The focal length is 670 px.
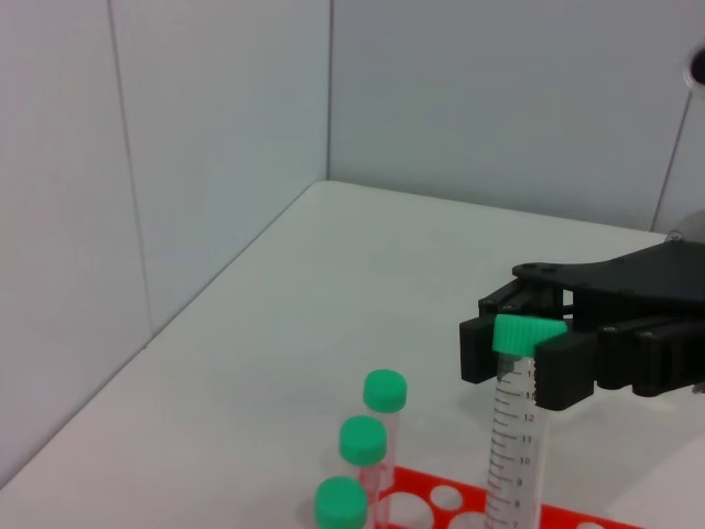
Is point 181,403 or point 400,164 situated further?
point 400,164

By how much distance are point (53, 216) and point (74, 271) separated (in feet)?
0.139

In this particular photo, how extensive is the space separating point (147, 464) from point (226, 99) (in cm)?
29.3

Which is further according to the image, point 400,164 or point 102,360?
point 400,164

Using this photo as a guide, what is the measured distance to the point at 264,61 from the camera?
23.71 inches

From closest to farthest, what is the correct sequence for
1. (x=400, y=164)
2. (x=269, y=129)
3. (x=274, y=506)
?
(x=274, y=506) → (x=269, y=129) → (x=400, y=164)

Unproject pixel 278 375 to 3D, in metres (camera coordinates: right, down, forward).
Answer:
(-0.049, 0.079, 0.493)

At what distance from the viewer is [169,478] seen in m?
0.406

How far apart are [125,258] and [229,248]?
0.527 feet

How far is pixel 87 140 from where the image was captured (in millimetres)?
402

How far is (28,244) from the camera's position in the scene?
373 mm

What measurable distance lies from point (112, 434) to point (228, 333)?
12.6cm

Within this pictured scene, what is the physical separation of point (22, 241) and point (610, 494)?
37.4 centimetres

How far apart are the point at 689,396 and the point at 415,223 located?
0.318m

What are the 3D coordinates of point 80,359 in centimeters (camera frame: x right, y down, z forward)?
(-17.2, 6.1, 44.2)

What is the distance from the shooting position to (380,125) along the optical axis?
2.549 ft

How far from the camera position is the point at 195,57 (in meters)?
0.493

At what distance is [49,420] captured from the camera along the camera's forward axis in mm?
426

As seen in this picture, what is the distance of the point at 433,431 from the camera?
453 millimetres

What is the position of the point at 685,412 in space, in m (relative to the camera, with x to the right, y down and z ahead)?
(0.244, 0.104, 0.485)

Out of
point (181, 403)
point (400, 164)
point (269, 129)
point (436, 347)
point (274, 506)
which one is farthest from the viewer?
point (400, 164)

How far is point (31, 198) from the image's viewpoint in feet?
1.209

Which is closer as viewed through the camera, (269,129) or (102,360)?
(102,360)
